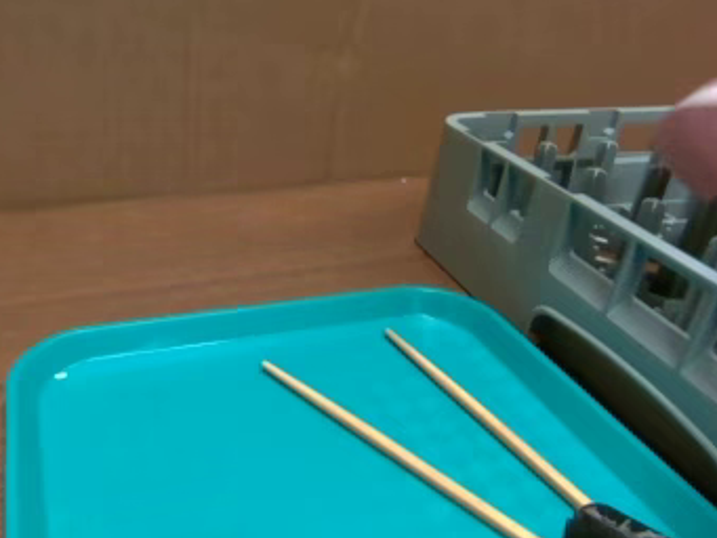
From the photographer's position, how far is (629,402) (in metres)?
0.394

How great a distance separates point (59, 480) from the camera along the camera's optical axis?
30.2 cm

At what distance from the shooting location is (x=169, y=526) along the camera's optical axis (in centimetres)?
29.0

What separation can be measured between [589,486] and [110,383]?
25.4 cm

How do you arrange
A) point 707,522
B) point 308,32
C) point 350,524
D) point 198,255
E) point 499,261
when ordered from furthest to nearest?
point 308,32 > point 198,255 > point 499,261 > point 707,522 > point 350,524

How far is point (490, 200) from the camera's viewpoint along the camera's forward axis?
19.40 inches

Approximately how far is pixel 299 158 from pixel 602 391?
353 millimetres

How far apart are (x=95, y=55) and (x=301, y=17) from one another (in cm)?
17.8

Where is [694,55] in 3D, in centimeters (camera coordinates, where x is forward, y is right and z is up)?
(79.3, 34.7, 22.4)

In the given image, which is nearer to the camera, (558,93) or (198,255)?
(198,255)

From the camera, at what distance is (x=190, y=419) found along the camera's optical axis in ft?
1.160

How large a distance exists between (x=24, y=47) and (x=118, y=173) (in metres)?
0.129

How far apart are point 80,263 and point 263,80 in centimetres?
23.3

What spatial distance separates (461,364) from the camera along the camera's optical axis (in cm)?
43.1

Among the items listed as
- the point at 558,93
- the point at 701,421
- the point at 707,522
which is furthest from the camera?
the point at 558,93

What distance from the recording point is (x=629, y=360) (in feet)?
1.299

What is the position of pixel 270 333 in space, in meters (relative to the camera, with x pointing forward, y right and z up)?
(0.432, -0.057, -0.041)

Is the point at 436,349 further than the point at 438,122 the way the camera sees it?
No

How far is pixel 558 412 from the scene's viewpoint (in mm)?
400

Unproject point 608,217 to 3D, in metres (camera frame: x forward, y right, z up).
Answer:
(0.402, 0.133, 0.028)

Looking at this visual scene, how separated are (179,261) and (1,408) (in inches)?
7.63

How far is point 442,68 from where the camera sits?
0.671 m

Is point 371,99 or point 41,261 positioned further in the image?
point 371,99
